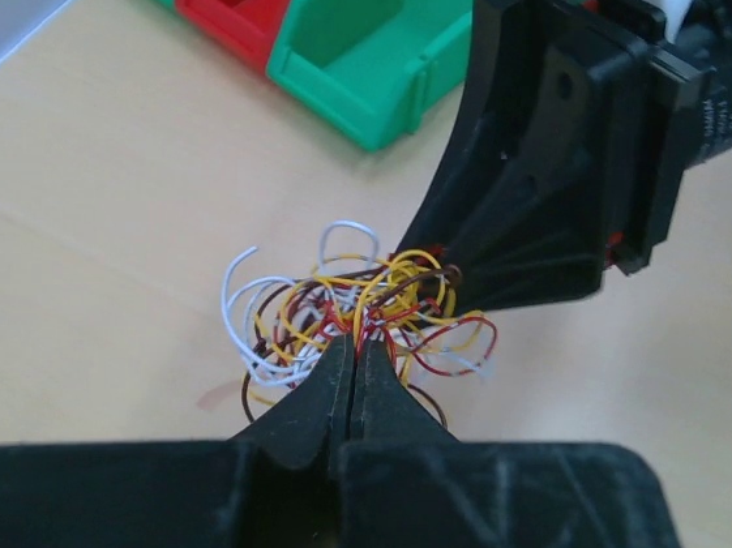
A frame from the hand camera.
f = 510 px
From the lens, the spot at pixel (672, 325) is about 14.3 in away.
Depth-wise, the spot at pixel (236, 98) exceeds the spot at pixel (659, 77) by 12.5 in.
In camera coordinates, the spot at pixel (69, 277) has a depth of 14.6 in.
